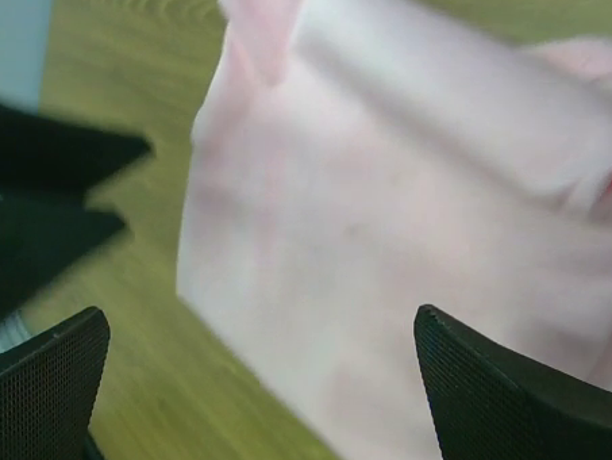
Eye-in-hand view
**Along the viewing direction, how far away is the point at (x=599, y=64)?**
178mm.

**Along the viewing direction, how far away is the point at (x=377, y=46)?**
226mm.

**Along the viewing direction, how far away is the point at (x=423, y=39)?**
213mm.

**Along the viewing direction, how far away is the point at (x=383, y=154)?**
232mm.

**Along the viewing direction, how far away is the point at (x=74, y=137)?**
241mm.

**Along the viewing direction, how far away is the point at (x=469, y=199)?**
201mm.

